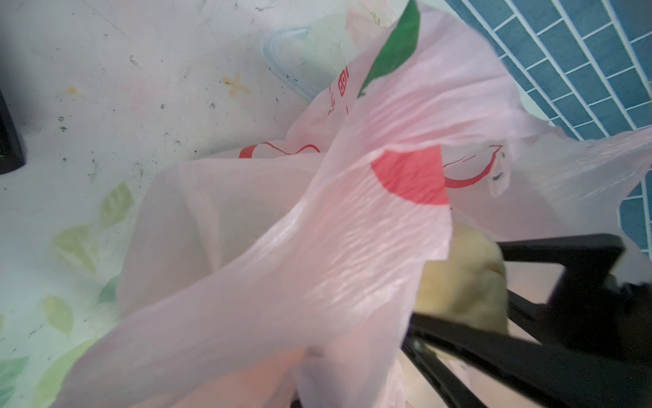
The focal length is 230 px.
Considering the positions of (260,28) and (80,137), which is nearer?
(80,137)

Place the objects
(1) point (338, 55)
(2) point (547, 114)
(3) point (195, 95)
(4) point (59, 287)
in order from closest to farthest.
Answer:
(4) point (59, 287)
(3) point (195, 95)
(1) point (338, 55)
(2) point (547, 114)

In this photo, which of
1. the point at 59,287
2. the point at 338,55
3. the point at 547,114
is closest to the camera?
the point at 59,287

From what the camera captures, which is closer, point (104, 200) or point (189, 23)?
point (104, 200)

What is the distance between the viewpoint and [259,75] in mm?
220

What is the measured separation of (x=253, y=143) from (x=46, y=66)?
0.450 feet

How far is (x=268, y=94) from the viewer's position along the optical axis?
22.3 centimetres

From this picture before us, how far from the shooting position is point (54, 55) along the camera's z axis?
154 millimetres

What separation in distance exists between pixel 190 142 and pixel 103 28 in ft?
0.30

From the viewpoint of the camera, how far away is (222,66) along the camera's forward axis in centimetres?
20.4

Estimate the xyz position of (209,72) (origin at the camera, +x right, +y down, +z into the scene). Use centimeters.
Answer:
(-9.6, -11.9, 19.9)

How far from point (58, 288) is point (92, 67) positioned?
0.471 ft

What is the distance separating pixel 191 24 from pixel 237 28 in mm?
40

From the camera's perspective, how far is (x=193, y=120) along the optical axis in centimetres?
19.0

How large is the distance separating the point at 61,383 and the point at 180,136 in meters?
0.17

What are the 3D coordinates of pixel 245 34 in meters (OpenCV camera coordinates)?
(-0.070, -0.165, 0.217)

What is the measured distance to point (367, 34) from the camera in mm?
294

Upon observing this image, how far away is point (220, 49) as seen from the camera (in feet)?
0.67

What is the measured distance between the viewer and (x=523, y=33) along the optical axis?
44.8cm

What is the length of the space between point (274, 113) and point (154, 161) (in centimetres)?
11.1

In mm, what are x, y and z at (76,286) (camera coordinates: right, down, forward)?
(-159, 41, 150)

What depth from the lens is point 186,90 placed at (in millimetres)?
189

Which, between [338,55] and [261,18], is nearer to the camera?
[261,18]
